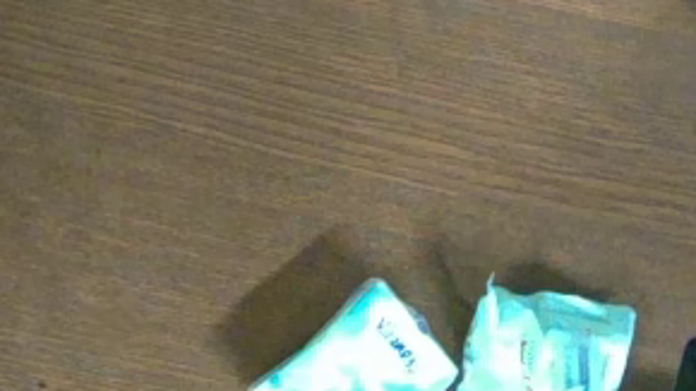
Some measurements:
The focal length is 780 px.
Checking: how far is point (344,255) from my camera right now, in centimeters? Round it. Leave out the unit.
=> 37
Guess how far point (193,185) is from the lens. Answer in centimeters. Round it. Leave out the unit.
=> 37
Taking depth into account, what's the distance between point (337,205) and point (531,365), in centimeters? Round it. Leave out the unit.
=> 11
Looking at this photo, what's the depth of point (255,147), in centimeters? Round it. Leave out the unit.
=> 37
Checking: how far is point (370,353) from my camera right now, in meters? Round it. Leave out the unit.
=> 0.33
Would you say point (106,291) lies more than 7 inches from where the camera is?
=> Yes.
